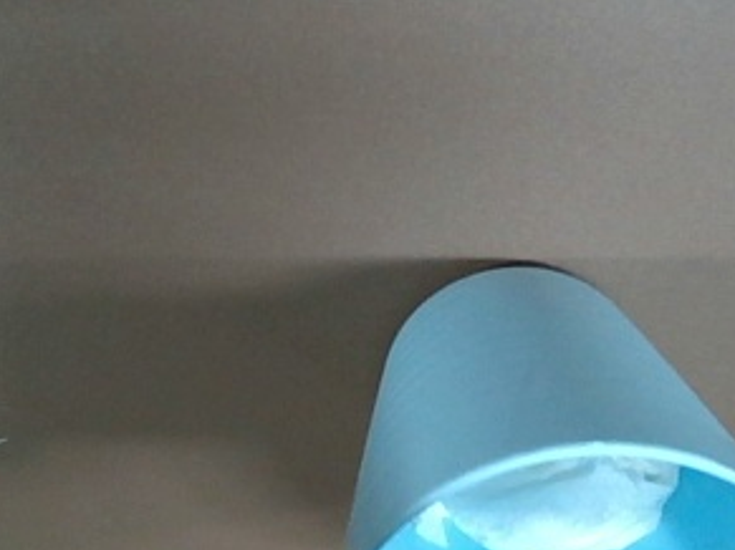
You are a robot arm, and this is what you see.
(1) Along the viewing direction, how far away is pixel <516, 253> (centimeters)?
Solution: Approximately 20.5 centimetres.
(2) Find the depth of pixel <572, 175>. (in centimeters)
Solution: Approximately 19.7 centimetres.
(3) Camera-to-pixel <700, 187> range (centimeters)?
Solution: Approximately 19.8 centimetres.
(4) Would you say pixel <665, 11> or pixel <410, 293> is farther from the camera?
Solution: Pixel <410, 293>.
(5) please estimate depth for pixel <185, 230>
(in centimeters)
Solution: Approximately 20.4 centimetres.
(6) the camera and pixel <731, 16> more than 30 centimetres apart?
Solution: No.
